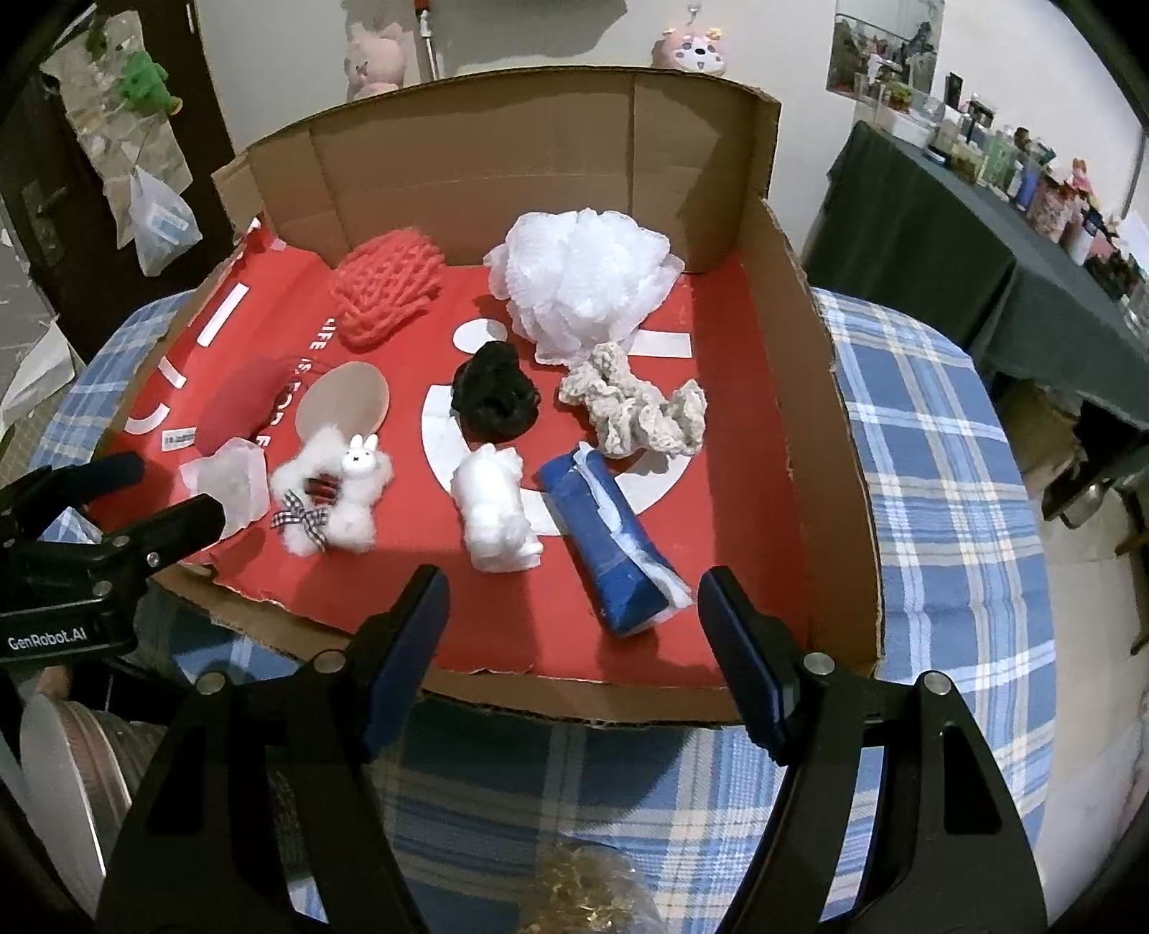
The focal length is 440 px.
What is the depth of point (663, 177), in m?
0.220
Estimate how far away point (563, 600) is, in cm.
16.2
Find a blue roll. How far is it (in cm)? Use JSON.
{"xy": [640, 591], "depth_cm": 14.8}
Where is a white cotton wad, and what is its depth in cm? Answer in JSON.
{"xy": [584, 276], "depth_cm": 19.2}
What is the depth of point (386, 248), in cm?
22.8
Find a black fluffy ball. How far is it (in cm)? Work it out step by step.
Position in the image: (492, 394)
Edges: (472, 357), (515, 437)
Size in pixels = sqrt((515 - 472)^2 + (437 - 357)^2) = 91 px
Real size: about 4.1 cm
Distance = focal length * real size / size in pixels = 440 * 4.1 / 91 = 19.8 cm
